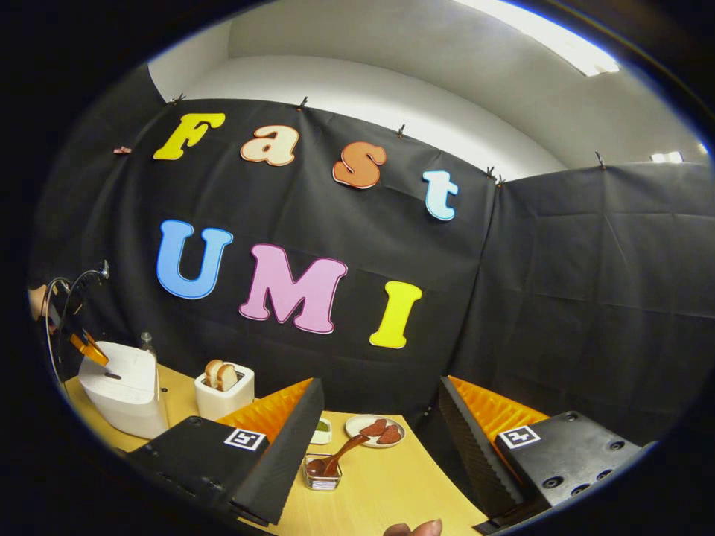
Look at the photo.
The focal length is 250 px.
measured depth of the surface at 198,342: 0.751 meters
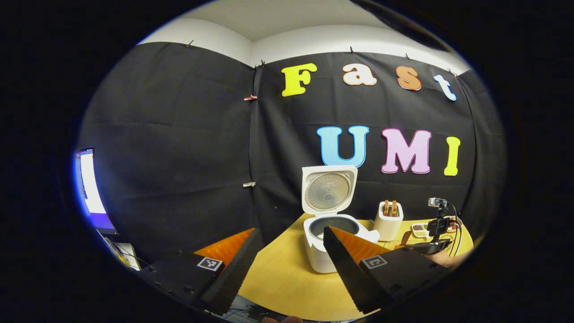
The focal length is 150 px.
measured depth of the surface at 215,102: 0.755 meters
